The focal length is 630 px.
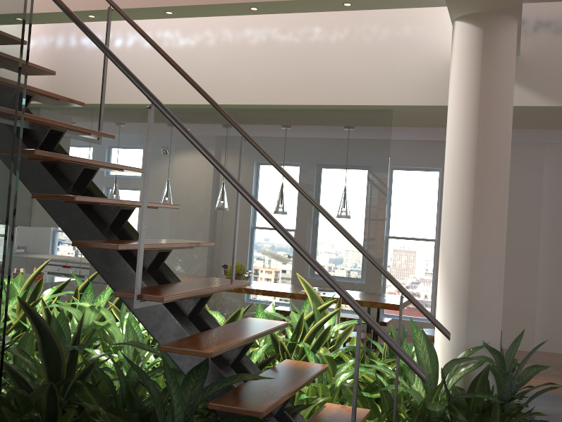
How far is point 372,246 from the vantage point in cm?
419

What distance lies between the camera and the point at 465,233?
3.05 m

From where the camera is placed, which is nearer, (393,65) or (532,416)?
(532,416)

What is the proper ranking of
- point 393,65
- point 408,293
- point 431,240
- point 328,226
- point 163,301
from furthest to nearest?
1. point 431,240
2. point 328,226
3. point 393,65
4. point 408,293
5. point 163,301

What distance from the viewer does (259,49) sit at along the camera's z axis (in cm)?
437

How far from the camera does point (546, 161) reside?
26.5 ft

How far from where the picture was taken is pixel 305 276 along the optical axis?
4.34 m

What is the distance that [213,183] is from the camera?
4.62m

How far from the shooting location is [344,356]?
351 cm

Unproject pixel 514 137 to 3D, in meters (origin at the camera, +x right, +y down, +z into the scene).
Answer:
(2.52, -0.79, 6.65)

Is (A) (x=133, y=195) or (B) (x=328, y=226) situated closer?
(B) (x=328, y=226)

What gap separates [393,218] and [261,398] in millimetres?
6885

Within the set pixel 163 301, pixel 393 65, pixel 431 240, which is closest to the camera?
pixel 163 301

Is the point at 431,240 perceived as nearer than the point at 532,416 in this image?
No

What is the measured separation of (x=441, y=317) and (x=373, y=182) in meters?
1.31

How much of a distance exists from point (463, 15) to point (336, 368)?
1.95 metres

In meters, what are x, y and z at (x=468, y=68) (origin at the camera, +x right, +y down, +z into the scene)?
(0.94, -0.71, 3.08)

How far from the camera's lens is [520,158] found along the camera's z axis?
8065 millimetres

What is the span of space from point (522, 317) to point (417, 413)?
19.1ft

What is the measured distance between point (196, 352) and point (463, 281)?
149cm

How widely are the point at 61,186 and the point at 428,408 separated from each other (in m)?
1.87

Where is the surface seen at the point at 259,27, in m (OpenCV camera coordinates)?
(-0.15, -1.29, 4.37)

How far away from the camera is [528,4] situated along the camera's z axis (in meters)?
3.75
